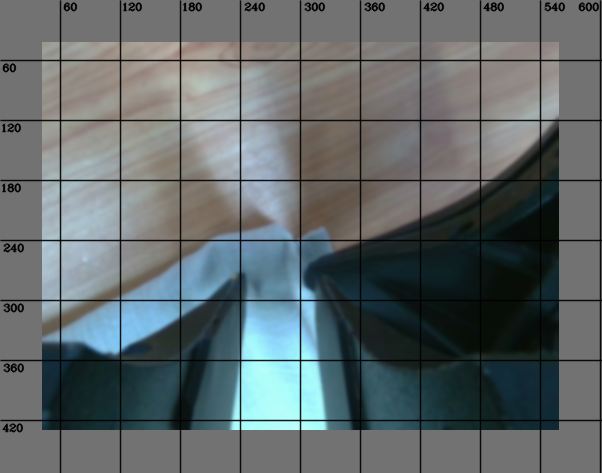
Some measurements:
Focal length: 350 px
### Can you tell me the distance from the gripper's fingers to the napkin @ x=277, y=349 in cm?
4.5 centimetres

